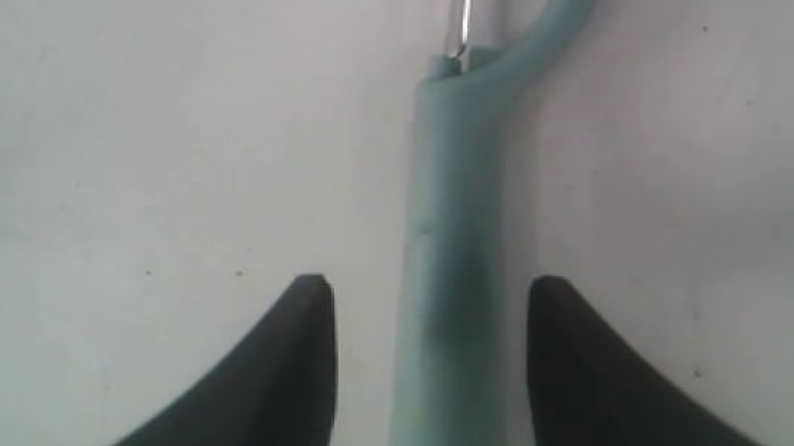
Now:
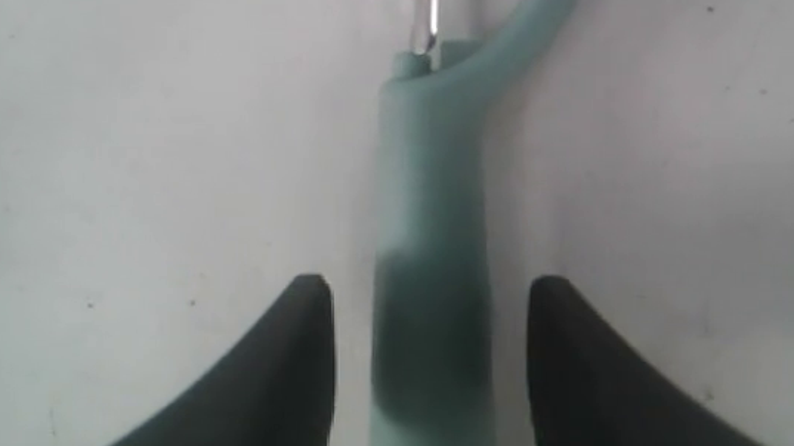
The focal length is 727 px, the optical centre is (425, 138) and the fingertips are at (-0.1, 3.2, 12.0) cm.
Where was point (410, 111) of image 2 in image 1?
[441, 107]
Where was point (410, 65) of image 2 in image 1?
[442, 67]
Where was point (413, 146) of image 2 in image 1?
[443, 137]
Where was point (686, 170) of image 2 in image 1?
[683, 168]
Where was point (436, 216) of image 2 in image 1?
[461, 199]
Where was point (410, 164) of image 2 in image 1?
[440, 153]
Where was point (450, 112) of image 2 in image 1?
[475, 109]
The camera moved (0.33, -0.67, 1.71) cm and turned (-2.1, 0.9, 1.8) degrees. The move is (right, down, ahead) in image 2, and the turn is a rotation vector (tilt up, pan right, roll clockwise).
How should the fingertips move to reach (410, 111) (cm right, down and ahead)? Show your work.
Same point in image 1: (441, 107)
Lens distortion: small
With the camera's turn undone = (441, 107) rotated by (2.1, -0.9, -1.8) degrees = (428, 80)
Disparity in y = 80 − 111 = -31 px
Pixels from centre = 80 − 138 = -58 px
Depth = (focal length × move down − pixels from centre × move ahead) ÷ disparity = (727 × (-0.67) − (-58) × 1.71) ÷ (-31) = (-487.09 − (-99.18)) ÷ (-31) = -387.91 ÷ (-31) = 12.5 cm
Right of the camera = (x − centre x) × depth ÷ focal length = (410 − 425) × 12.5 ÷ 727 = -0.3 cm
Down from the camera = (y − centre y) × depth ÷ focal length = (111 − 138) × 12.5 ÷ 727 = -0.5 cm
Offset = (right, down, depth) − fingertips = (-0.3, -0.5, 12.5) − (-0.1, 3.2, 12.0) = (-0.2, -3.7, 0.5) cm
If I closed now, would that point be between the fingertips? no
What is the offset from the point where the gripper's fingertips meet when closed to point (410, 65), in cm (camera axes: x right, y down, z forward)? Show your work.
Same point in image 1: (442, 67)
Lens distortion: small
With the camera's turn undone = (442, 67) rotated by (2.1, -0.9, -1.8) degrees = (428, 40)
Disparity in y = 40 − 65 = -25 px
Pixels from centre = 40 − 138 = -98 px
Depth = (focal length × move down − pixels from centre × move ahead) ÷ disparity = (727 × (-0.67) − (-98) × 1.71) ÷ (-25) = (-487.09 − (-167.58)) ÷ (-25) = -319.51 ÷ (-25) = 12.8 cm
Right of the camera = (x − centre x) × depth ÷ focal length = (410 − 425) × 12.8 ÷ 727 = -0.3 cm
Down from the camera = (y − centre y) × depth ÷ focal length = (65 − 138) × 12.8 ÷ 727 = -1.3 cm
Offset = (right, down, depth) − fingertips = (-0.3, -1.3, 12.8) − (-0.1, 3.2, 12.0) = (-0.2, -4.5, 0.8) cm
If I closed now, would that point be between the fingertips? no
